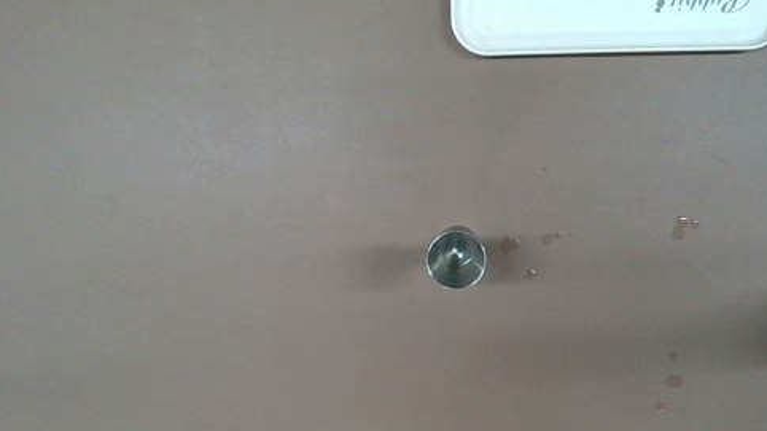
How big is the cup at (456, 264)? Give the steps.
True size ≈ 6.1 cm
Edges: (456, 226), (456, 288)
Size in the image = 288 - 226 = 62 px
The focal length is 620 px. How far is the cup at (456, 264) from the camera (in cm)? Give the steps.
Distance = focal length * true size / size in the image = 620 * 6.1 / 62 = 61.0 cm
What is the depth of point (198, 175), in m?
0.61
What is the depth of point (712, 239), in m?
0.60
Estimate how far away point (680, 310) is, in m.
0.61
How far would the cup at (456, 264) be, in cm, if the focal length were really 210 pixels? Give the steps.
Distance = focal length * true size / size in the image = 210 * 6.1 / 62 = 20.7 cm
